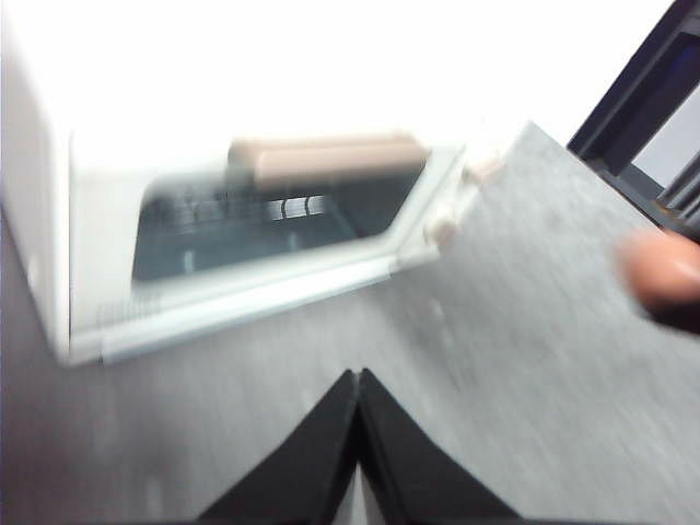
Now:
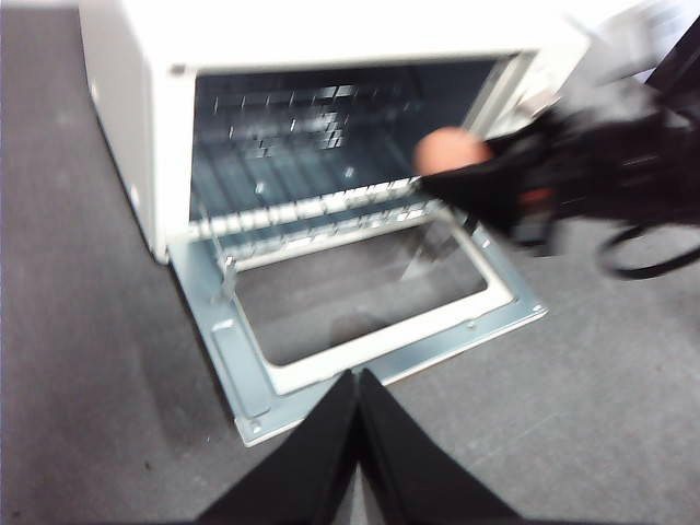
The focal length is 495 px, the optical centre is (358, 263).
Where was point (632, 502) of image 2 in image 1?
out of view
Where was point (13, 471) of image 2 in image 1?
out of view
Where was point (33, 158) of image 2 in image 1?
out of view
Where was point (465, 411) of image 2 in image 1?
hidden
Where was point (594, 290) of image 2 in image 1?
[549, 360]
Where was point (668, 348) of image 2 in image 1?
[629, 420]
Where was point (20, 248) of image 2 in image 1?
out of view
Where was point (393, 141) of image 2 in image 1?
[337, 207]
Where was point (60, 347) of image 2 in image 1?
out of view
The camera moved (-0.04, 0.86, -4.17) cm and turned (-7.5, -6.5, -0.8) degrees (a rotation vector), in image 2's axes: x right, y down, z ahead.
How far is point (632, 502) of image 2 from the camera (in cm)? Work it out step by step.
Match in image 1: out of view, so can't triangulate
Estimated depth ≈ 41.7 cm
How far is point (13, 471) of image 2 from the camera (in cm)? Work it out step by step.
Match in image 1: out of view, so can't triangulate
Estimated depth ≈ 30.4 cm
